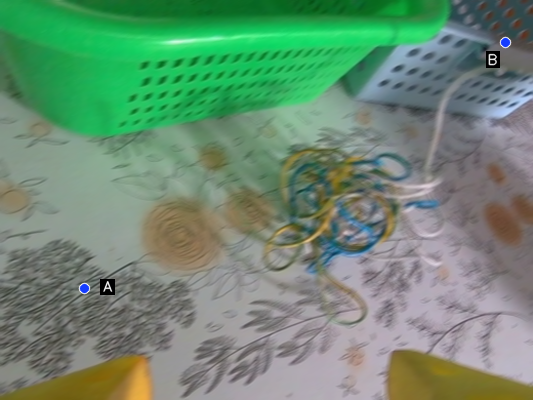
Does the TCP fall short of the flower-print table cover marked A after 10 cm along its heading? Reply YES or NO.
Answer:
NO
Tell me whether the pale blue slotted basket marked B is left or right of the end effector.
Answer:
Right
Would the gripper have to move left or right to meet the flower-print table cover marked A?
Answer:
Left
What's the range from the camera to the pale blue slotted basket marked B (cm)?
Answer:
27.0 cm
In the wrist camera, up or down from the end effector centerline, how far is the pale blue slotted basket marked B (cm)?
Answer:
Up: 6.8 cm
